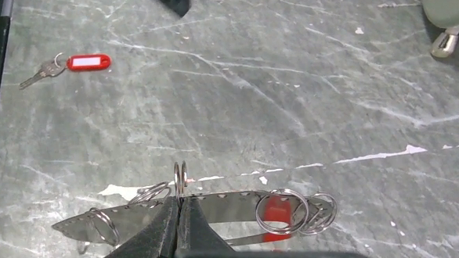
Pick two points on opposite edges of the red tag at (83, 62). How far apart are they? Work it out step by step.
Actual span ≈ 4.9 cm
Endpoints: (66, 62), (110, 62)
Span in pixels = 110 - 66 = 44 px
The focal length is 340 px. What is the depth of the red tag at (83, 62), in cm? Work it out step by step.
Depth = focal length * actual span / span in pixels = 340 * 4.9 / 44 = 37.9 cm
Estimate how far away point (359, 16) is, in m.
0.45
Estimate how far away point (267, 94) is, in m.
0.37
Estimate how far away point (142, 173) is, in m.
0.32
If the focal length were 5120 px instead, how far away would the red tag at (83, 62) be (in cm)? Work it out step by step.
Depth = focal length * actual span / span in pixels = 5120 * 4.9 / 44 = 570.2 cm
